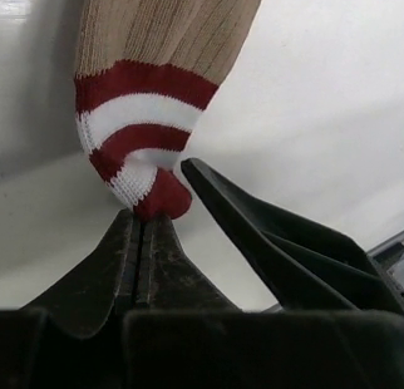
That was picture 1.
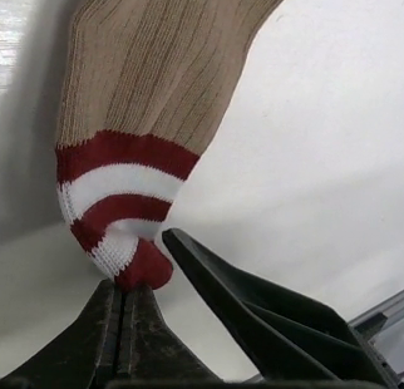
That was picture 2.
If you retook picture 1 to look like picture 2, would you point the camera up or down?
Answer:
up
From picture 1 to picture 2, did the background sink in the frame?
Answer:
yes
